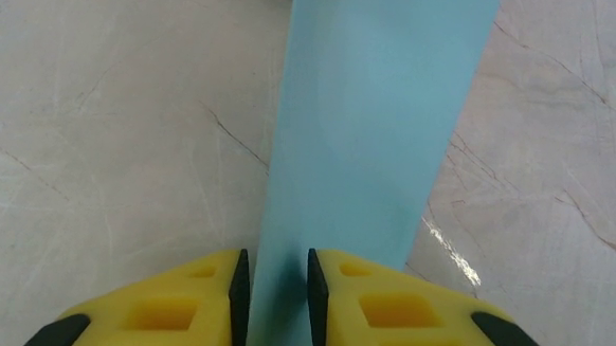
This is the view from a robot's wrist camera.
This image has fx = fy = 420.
[request] Where along the depth axis is the light-teal paper plane at (373,102), counting from the camera? Answer in cm. No need to be exact.
[reply] 13 centimetres
[request] How far laterally do the gripper fingers have to travel to be aligned with the light-teal paper plane at (373,102)? Answer in cm. No need to be exact.
[reply] right by 3 centimetres
